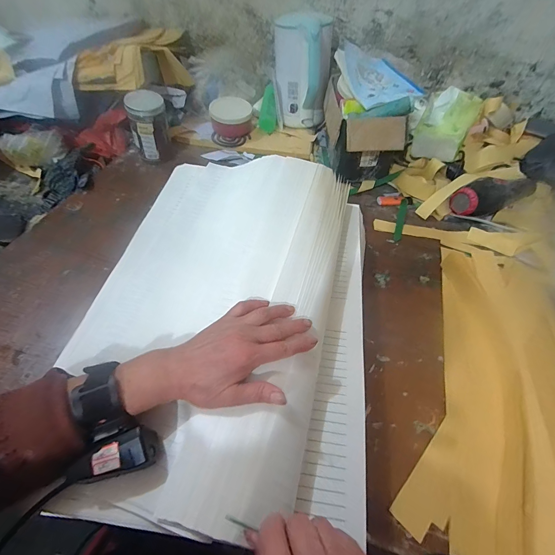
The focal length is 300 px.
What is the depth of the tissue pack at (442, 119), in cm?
73.8
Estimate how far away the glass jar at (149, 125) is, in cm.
70.2
